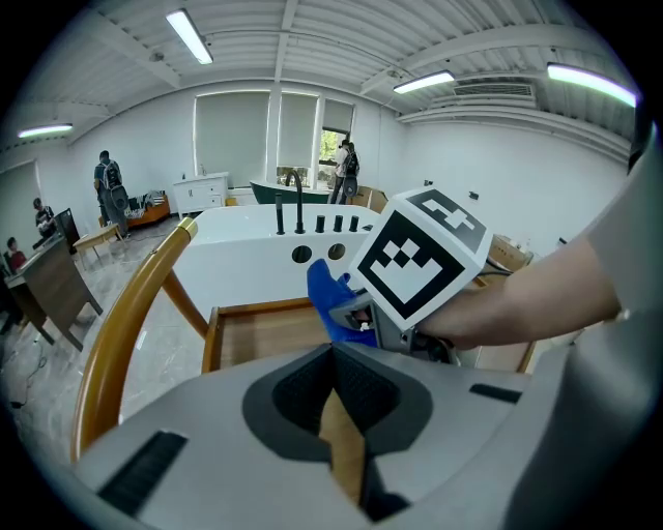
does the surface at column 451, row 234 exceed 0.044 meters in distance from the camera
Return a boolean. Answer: true
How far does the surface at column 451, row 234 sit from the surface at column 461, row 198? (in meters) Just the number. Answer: 3.639
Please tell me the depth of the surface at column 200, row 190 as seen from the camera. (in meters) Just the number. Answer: 2.173
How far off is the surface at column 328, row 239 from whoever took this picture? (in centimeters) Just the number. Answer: 82.2
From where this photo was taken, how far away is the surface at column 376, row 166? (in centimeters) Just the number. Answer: 343.4
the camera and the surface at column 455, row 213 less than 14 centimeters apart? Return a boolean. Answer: true
